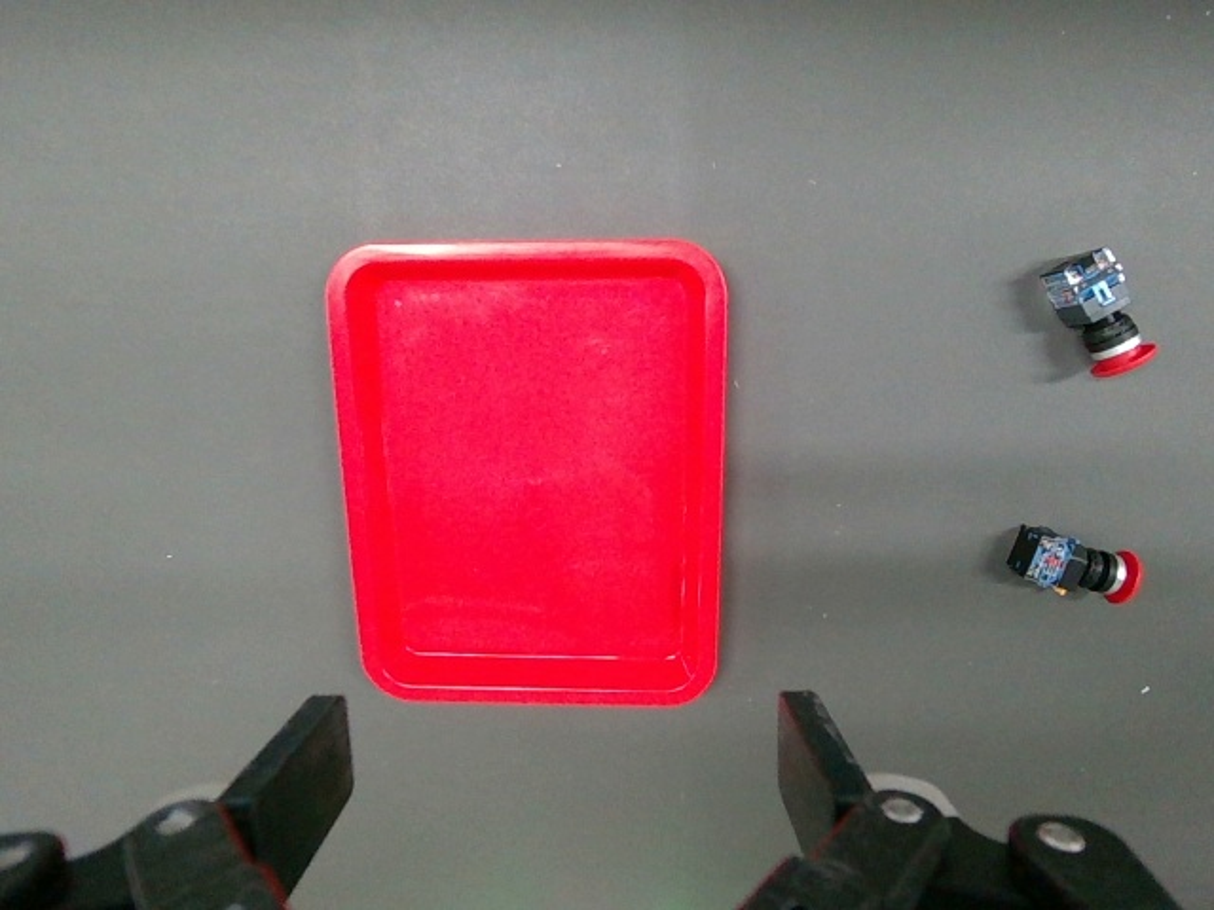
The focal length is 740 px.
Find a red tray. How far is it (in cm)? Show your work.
Position in the image: (533, 473)
Edge pixels: (527, 243), (527, 702)
Size in pixels = 702 − 243 = 459 px
Real size ≈ 33.4 cm
Depth = focal length × real size ÷ size in pixels = 740 × 33.4 ÷ 459 = 53.8 cm
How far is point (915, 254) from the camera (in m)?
0.489
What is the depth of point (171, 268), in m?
0.516
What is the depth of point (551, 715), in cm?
57.9
